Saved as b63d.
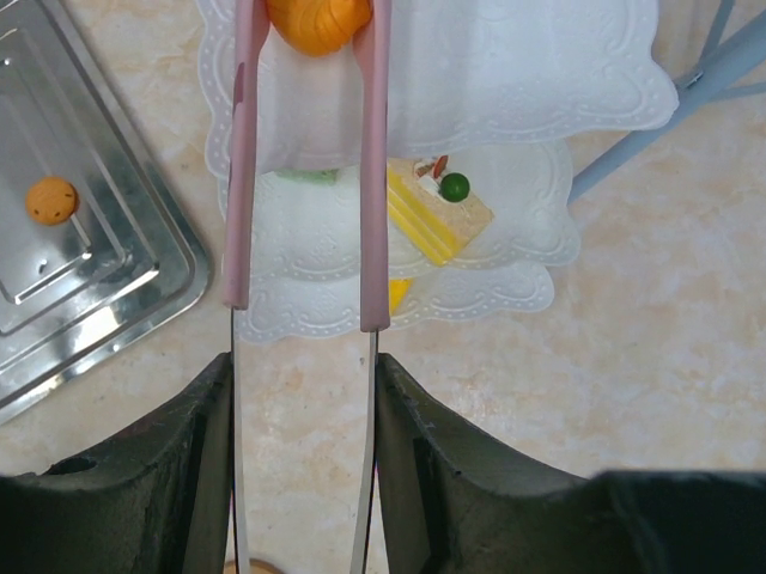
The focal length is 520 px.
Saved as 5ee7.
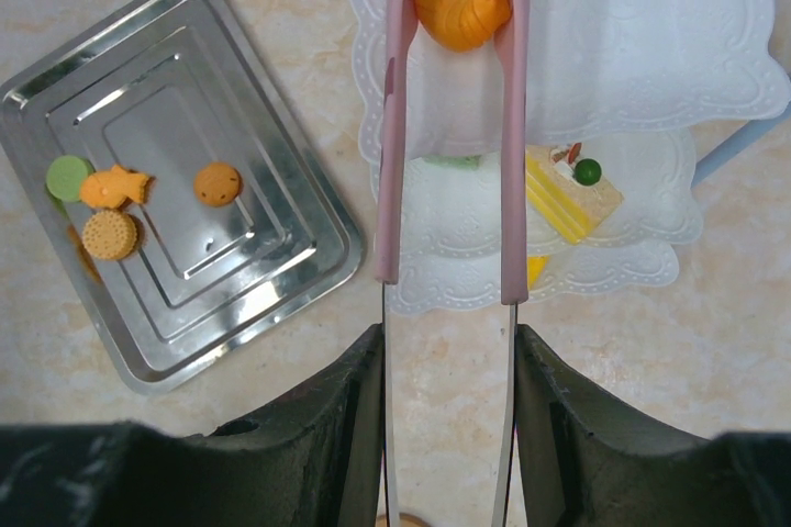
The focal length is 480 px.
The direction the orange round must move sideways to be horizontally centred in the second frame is right.
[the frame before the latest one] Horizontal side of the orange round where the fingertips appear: right
